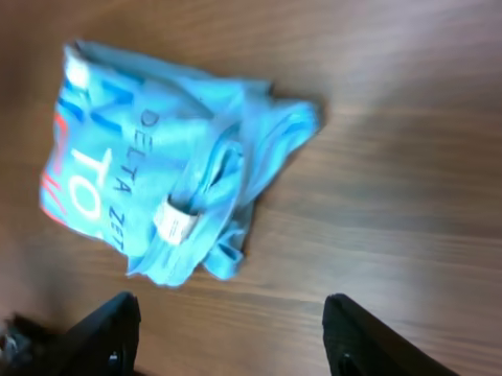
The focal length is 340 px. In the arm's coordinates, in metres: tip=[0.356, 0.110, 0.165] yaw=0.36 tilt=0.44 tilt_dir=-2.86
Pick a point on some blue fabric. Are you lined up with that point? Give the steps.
Blue fabric: pixel (178, 132)
Where the gripper would land: (337, 150)
Offset right in the picture ≈ -0.105 m
Offset up in the picture ≈ 0.012 m
Picture right, in the arm's axes = (cos(yaw), sin(yaw)) = (cos(0.36), sin(0.36)) = (0.936, 0.352)
Picture up, in the arm's axes = (-sin(yaw), cos(yaw)) = (-0.352, 0.936)
Move = offset right * picture right + offset up * picture up = -0.105 * (0.936, 0.352) + 0.012 * (-0.352, 0.936) = (-0.103, -0.026) m
Goal = tip + move = (0.356, 0.110) + (-0.103, -0.026) = (0.253, 0.084) m
Length of the move = sqrt((-0.103)^2 + (-0.026)^2) = 0.106 m
Lined up (within 0.02 m)? 0.106 >= 0.02, so no
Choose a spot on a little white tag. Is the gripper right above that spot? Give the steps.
Little white tag: pixel (174, 222)
Where the gripper would land: (337, 150)
Offset right in the picture ≈ -0.096 m
Offset up in the picture ≈ -0.048 m
Picture right, in the arm's axes = (cos(yaw), sin(yaw)) = (cos(0.36), sin(0.36)) = (0.936, 0.352)
Picture up, in the arm's axes = (-sin(yaw), cos(yaw)) = (-0.352, 0.936)
Move = offset right * picture right + offset up * picture up = -0.096 * (0.936, 0.352) + (-0.048) * (-0.352, 0.936) = (-0.073, -0.079) m
Goal = tip + move = (0.356, 0.110) + (-0.073, -0.079) = (0.283, 0.031) m
Length of the move = sqrt((-0.073)^2 + (-0.079)^2) = 0.108 m
Lined up (within 0.02 m)? 0.108 >= 0.02, so no
